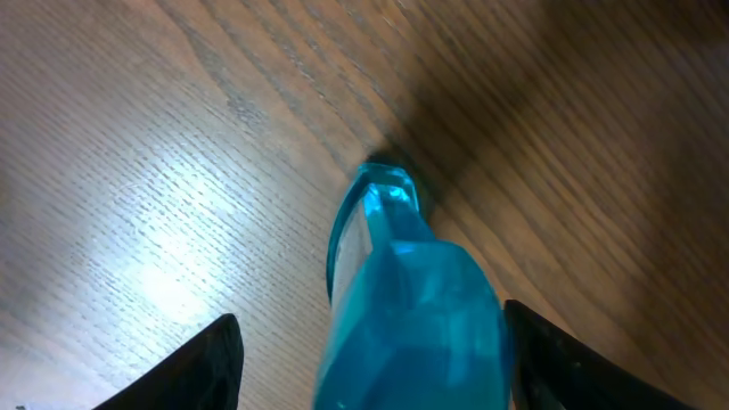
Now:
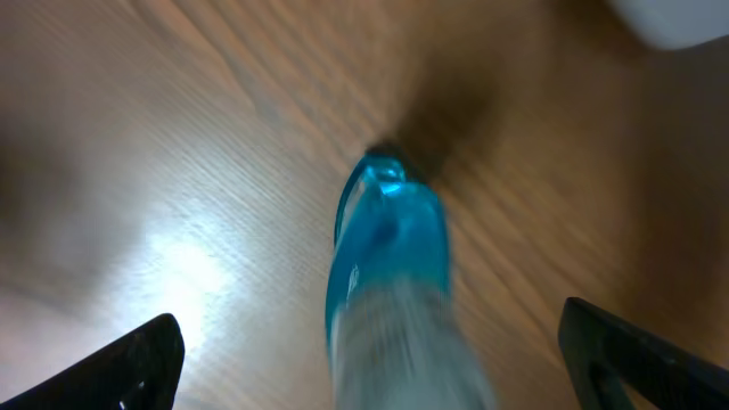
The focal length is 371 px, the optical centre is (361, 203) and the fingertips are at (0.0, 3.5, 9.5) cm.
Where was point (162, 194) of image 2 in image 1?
[114, 206]
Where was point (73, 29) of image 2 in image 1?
out of view
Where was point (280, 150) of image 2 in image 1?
[261, 155]
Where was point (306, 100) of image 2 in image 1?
[293, 91]
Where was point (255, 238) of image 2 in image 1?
[230, 260]
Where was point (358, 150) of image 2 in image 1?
[358, 154]
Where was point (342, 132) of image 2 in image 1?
[337, 131]
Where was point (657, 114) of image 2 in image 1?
out of view
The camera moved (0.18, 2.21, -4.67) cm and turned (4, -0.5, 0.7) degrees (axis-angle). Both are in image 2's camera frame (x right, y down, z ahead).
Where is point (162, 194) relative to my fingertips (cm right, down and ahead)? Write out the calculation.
Match in image 1: (114, 206)
Lens distortion: small
Without the rotation = (114, 206) rotated by (-4, 0.5, -0.7) degrees = (118, 235)
Parallax in x = 118 − 162 = -44 px
Pixels from centre = 118 − 361 = -243 px
Depth = (focal length × move right − pixels from centre × move ahead) ÷ parallax = (371 × 0.18 − (-243) × (-4.67)) ÷ (-44) = (66.78 − 1134.81) ÷ (-44) = -1068.03 ÷ (-44) = 24.3 cm
Right of the camera = (x − centre x) × depth ÷ focal length = (162 − 361) × 24.3 ÷ 371 = -13.0 cm
Down from the camera = (y − centre y) × depth ÷ focal length = (194 − 203) × 24.3 ÷ 371 = -0.6 cm
Offset = (right, down, depth) − fingertips = (-13.0, -0.6, 24.3) − (0.0, 3.5, 9.5) = (-13.0, -4.1, 14.8) cm
Between the fingers? no
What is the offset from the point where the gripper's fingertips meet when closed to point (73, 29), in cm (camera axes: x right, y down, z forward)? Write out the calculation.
Match in image 1: out of view, so can't triangulate
Depth ≈ 21.1 cm
Right of the camera ≈ -16.6 cm
Down from the camera ≈ -10.1 cm
Offset = (right, down, depth) − fingertips = (-16.6, -10.1, 21.1) − (0.0, 3.5, 9.5) = (-16.6, -13.6, 11.6) cm
Between the fingers? no
